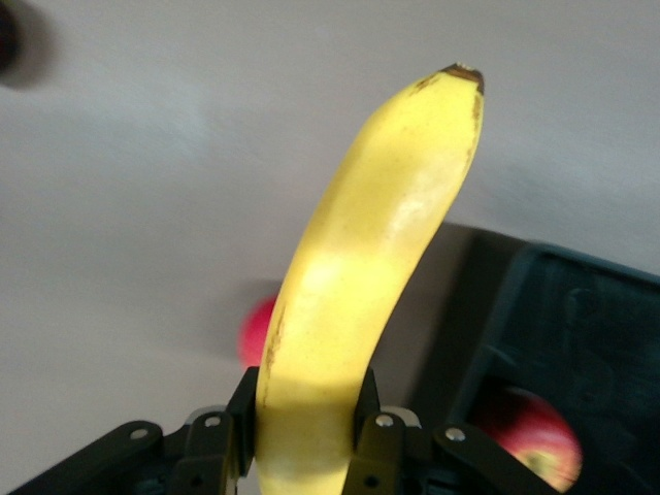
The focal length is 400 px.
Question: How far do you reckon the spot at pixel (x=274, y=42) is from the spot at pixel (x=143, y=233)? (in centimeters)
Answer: My estimate is 17.7cm.

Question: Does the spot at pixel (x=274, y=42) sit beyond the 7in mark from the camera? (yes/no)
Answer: Yes

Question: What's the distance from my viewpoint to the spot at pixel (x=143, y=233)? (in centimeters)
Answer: Close to 31.9cm.

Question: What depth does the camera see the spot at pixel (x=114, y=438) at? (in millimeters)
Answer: Estimated at 107mm.

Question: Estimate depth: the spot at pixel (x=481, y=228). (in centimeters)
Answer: I'd say 31.4cm.

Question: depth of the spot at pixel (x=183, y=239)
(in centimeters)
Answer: The camera is 31.9cm from the spot at pixel (x=183, y=239).

